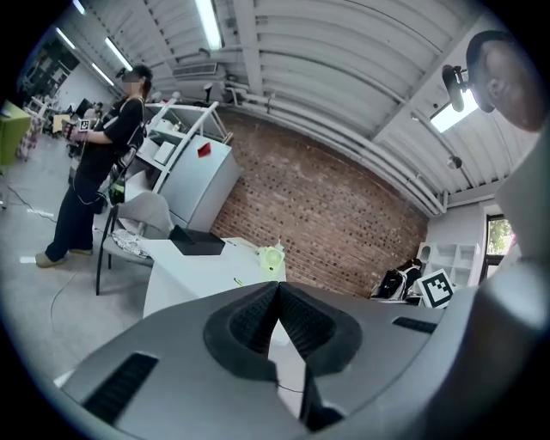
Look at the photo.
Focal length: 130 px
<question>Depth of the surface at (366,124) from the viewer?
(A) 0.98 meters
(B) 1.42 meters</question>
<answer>B</answer>
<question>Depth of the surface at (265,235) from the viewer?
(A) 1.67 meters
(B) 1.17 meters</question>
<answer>A</answer>
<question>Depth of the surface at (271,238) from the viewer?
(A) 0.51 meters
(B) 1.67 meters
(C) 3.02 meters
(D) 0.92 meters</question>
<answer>B</answer>
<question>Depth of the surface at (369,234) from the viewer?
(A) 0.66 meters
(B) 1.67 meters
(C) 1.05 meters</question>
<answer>B</answer>
